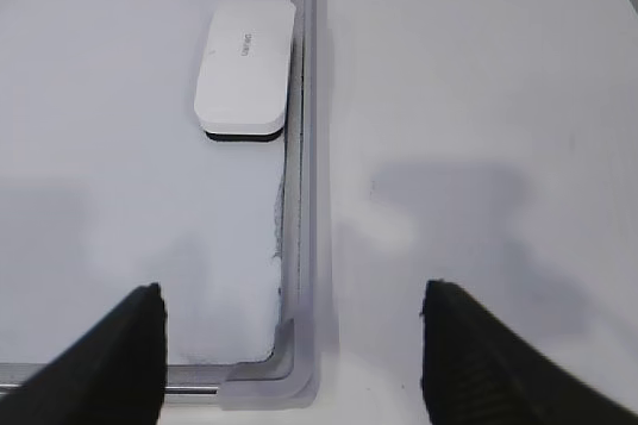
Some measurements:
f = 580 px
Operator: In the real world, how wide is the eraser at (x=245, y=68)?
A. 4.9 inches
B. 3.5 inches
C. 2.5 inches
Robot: C.
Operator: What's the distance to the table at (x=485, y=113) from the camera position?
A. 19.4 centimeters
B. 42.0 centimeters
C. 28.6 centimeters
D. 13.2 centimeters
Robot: B.
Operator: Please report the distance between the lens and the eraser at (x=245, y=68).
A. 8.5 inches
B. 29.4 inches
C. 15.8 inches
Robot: C.
